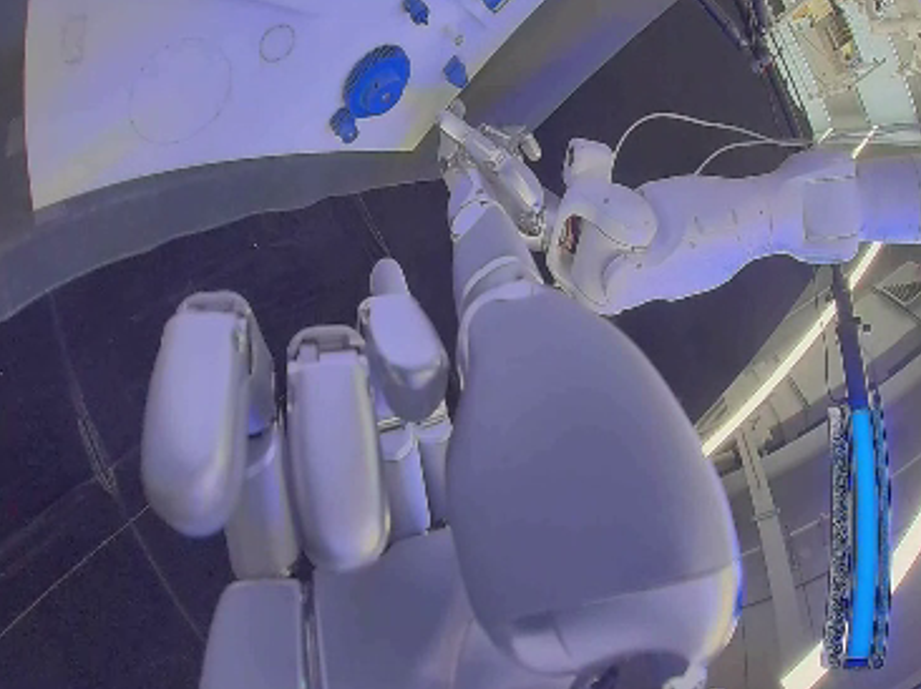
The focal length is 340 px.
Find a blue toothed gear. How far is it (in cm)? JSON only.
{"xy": [376, 84], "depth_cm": 23.6}
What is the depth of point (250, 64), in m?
0.152
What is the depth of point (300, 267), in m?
0.756
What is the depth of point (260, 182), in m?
0.250
